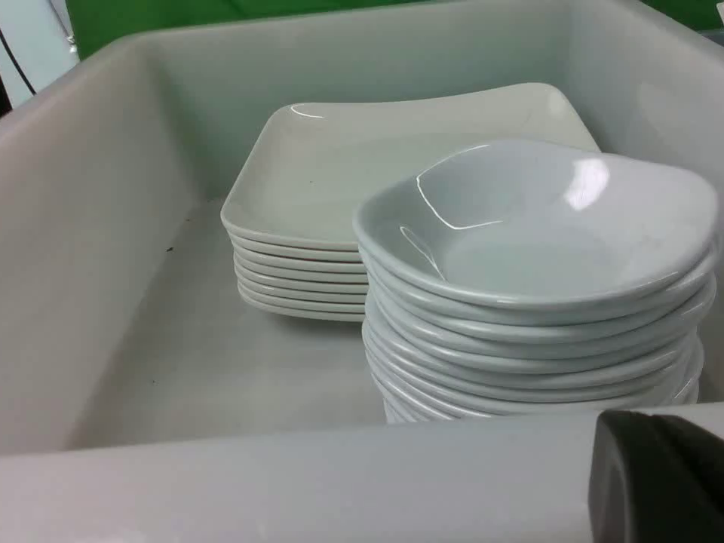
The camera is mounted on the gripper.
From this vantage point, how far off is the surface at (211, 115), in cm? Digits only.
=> 58.6
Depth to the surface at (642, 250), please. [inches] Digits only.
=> 9.8
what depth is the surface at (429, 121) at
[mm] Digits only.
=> 524
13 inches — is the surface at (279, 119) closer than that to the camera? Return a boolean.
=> false
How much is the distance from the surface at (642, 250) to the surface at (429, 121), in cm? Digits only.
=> 29.9
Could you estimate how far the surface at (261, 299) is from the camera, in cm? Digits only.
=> 40.3
